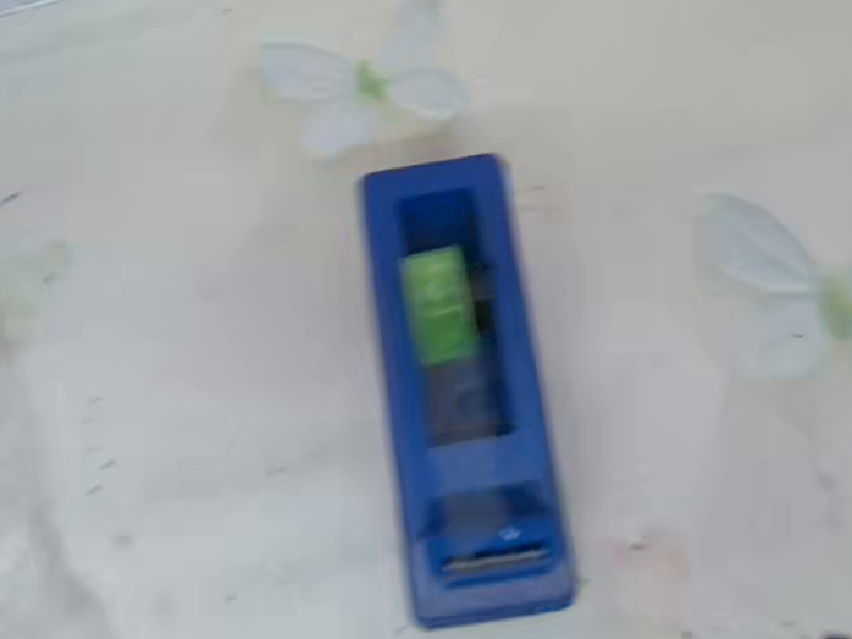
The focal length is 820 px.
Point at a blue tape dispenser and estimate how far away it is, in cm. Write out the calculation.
Location: (486, 554)
Edge pixels: (387, 403), (537, 379)
Size in pixels = √((537 - 387)² + (403 - 379)²) = 152 px
Actual size ≈ 5.3 cm
Depth = focal length · actual size / size in pixels = 820 · 5.3 / 152 = 28.6 cm
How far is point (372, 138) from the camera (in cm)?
40.8
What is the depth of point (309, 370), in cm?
35.2
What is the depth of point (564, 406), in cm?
33.5
